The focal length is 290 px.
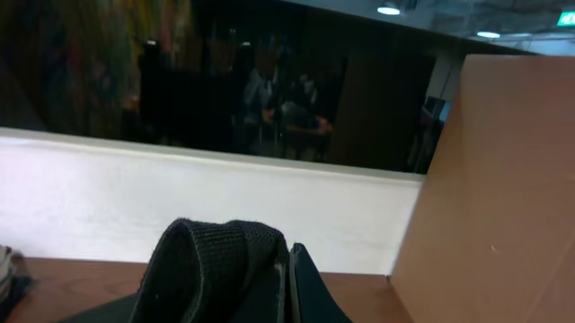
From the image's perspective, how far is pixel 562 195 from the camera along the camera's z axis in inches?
19.63

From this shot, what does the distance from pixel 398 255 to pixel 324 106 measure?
56.7cm

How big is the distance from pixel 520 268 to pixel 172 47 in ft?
3.156

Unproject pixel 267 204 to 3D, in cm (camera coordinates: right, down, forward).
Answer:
(-5.3, 13.3, 88.4)

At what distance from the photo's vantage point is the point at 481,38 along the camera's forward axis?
0.896 m

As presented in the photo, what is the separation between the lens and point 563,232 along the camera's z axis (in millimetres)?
492

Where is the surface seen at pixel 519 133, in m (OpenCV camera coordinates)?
(0.481, -0.055, 0.591)

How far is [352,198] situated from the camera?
2.991ft

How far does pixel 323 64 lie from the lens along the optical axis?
0.868 meters

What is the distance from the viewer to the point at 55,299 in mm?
750

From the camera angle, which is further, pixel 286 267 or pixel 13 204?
pixel 13 204

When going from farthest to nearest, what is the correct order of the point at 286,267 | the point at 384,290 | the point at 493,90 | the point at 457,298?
the point at 384,290
the point at 457,298
the point at 493,90
the point at 286,267

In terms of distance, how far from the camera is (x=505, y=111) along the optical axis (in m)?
0.630

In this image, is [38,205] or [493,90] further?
[38,205]

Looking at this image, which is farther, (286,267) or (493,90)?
(493,90)

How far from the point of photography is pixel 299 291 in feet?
0.217

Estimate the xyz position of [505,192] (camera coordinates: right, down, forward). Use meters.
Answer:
(0.466, 0.068, 0.610)

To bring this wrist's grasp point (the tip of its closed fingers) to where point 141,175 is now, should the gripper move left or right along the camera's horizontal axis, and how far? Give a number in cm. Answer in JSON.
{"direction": "left", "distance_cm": 39.6}

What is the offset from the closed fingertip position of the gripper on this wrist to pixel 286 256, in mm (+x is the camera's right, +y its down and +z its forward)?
(1, -7, -10)

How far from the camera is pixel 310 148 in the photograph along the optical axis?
3.108 ft

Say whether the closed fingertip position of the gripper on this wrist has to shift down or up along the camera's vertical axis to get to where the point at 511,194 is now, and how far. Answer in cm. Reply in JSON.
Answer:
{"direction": "down", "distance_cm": 3.6}

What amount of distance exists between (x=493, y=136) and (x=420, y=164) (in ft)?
1.157

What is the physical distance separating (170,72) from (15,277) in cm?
65.5

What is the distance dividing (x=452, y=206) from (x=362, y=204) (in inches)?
9.96

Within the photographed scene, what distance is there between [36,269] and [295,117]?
0.869 metres

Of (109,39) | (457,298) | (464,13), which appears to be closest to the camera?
(457,298)

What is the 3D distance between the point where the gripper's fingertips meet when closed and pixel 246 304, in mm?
34
